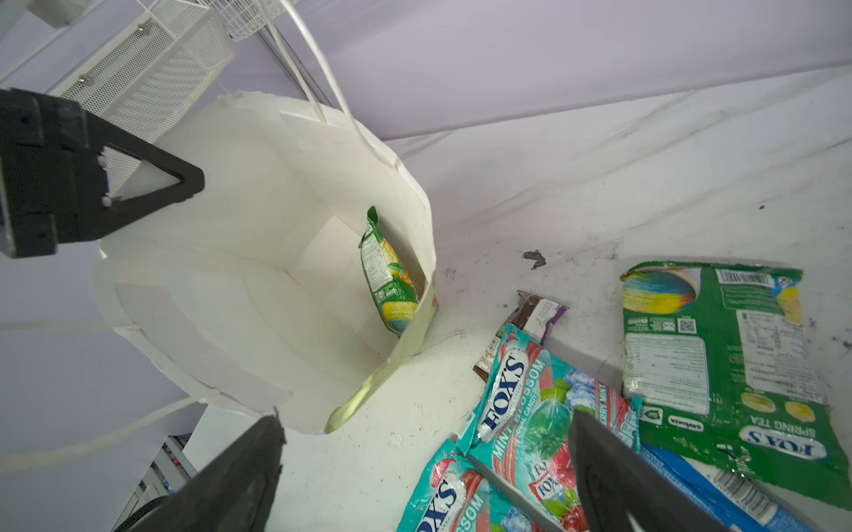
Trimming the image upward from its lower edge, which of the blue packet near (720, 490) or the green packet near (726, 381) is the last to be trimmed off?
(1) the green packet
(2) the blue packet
1
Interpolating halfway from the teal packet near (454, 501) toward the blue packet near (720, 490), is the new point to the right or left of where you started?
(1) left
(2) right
2
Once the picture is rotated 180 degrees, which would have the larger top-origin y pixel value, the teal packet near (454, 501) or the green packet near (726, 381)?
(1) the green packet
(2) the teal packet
1
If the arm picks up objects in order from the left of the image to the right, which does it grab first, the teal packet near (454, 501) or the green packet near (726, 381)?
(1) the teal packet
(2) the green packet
1
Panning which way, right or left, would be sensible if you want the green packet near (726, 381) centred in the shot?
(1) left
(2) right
2
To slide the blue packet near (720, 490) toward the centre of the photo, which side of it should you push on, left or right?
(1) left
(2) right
2
